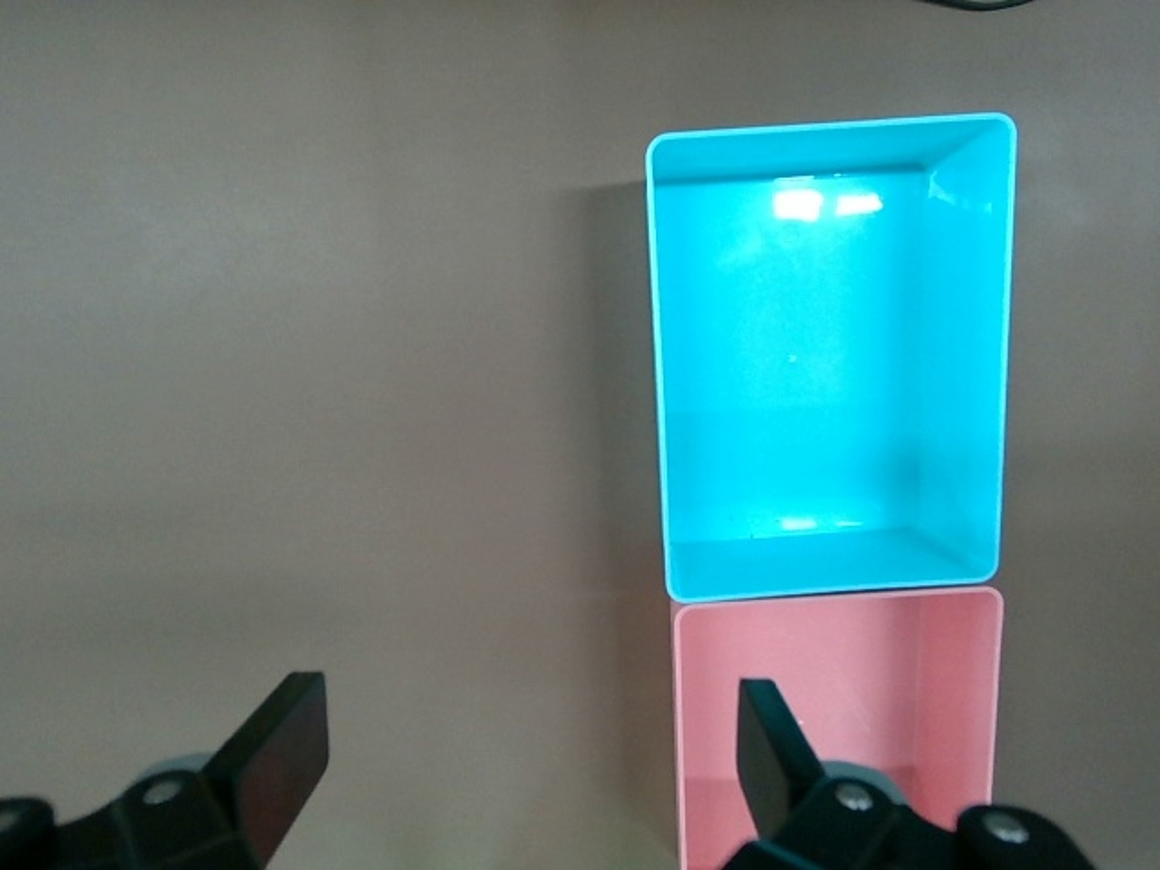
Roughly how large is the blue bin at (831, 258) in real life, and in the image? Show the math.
Physical size ≈ 32.3 cm
Edge pixels: (829, 123), (850, 590)
Size in pixels = √((850 - 829)² + (590 - 123)²) = 467 px
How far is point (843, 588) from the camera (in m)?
0.506
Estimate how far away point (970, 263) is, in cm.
50.5
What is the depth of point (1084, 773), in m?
0.644
